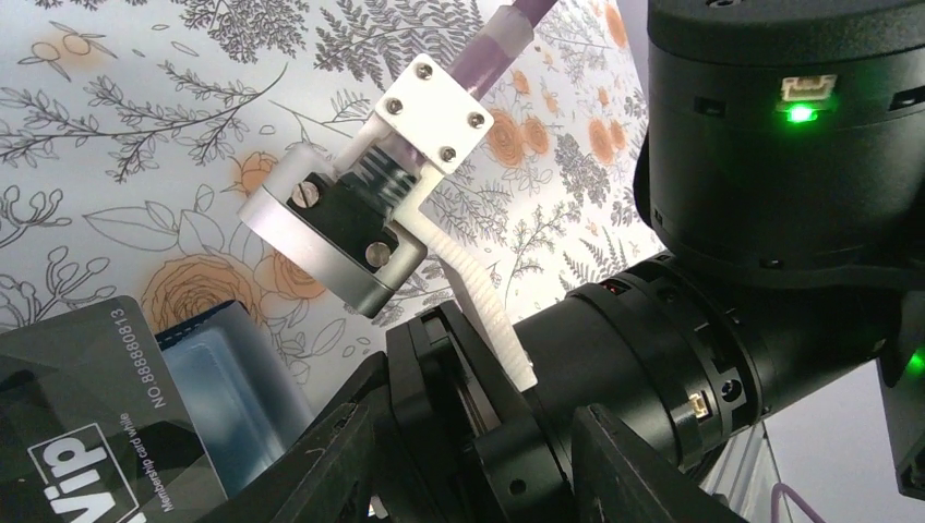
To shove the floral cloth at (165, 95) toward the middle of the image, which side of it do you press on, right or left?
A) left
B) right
A
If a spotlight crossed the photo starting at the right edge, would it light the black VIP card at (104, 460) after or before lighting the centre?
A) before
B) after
B
